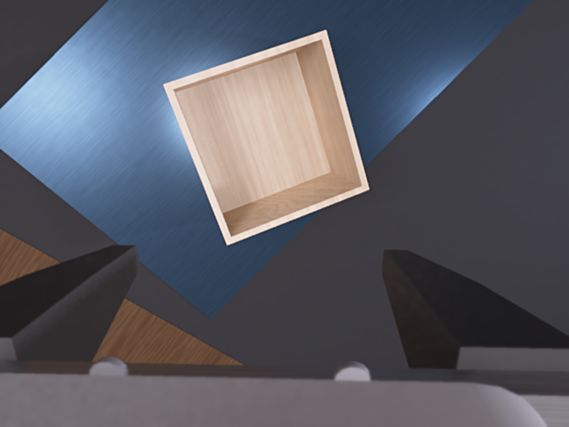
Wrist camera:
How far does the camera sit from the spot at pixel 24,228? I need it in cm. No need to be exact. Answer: 40 cm
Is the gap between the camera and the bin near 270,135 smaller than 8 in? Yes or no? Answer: no
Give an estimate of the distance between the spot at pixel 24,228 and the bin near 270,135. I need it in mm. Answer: 254 mm
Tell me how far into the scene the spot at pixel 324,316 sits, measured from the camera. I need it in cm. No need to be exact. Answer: 50 cm
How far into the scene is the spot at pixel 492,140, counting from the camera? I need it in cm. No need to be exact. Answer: 49 cm
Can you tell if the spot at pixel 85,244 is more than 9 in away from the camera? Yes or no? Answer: yes
